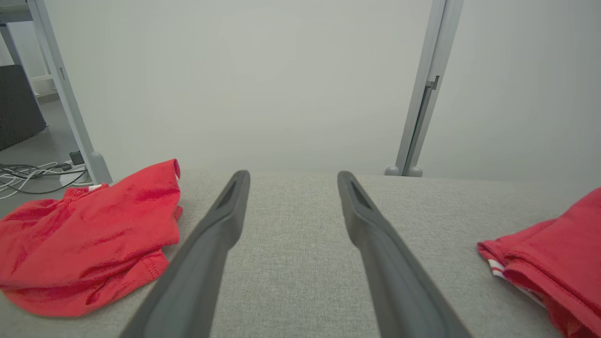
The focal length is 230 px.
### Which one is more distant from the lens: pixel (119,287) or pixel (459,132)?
Pixel (459,132).

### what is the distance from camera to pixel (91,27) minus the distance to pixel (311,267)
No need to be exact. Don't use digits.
Thirty-four centimetres.

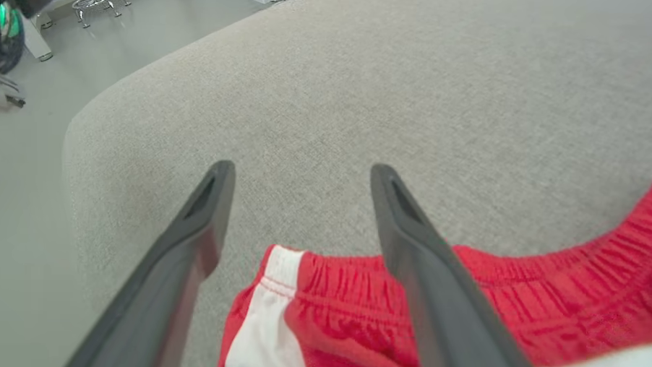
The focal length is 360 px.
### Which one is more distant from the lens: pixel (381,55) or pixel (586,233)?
Pixel (381,55).

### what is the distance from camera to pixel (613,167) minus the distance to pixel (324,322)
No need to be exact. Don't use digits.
Five centimetres.

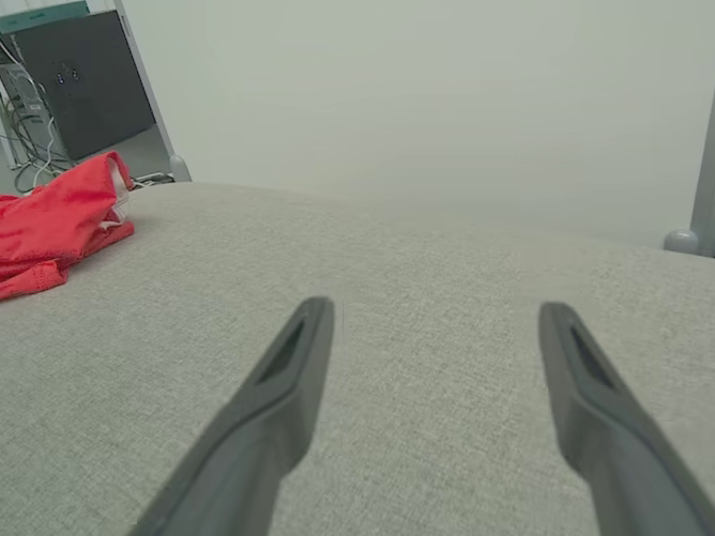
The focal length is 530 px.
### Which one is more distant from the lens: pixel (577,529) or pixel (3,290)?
Pixel (3,290).

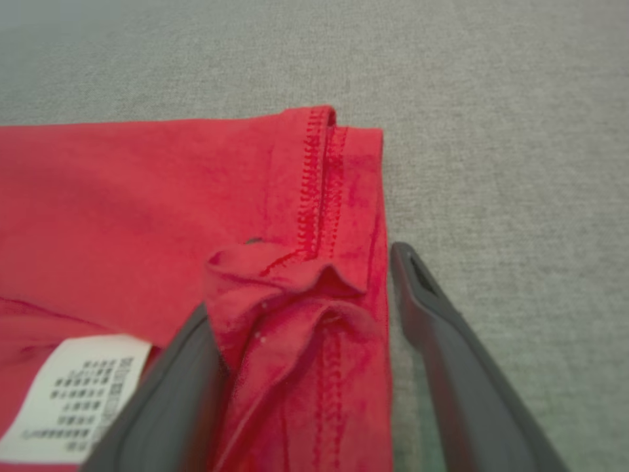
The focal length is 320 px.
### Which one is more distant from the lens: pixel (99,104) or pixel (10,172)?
Pixel (99,104).

